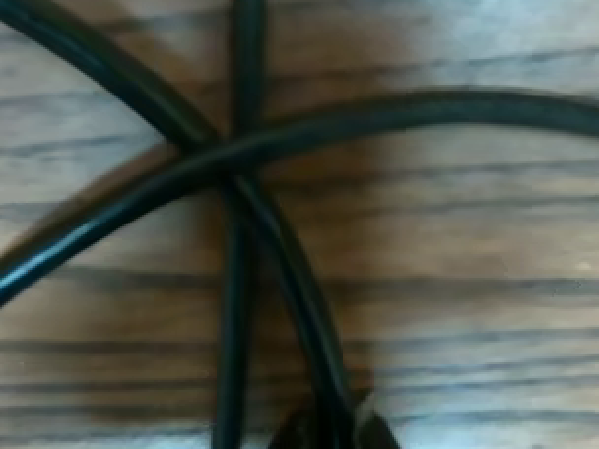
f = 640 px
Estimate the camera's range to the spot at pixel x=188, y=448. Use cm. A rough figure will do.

The depth is 10 centimetres.

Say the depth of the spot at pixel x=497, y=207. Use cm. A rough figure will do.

9 centimetres from the camera.

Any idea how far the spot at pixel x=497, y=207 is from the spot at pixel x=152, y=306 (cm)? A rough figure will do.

Roughly 5 centimetres in a straight line.

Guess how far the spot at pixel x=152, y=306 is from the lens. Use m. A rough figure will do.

The spot at pixel x=152, y=306 sits about 0.09 metres away.

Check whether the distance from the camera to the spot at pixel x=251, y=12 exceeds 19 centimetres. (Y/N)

N

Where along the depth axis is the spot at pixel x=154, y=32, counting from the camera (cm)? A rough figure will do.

Somewhere near 8 centimetres.

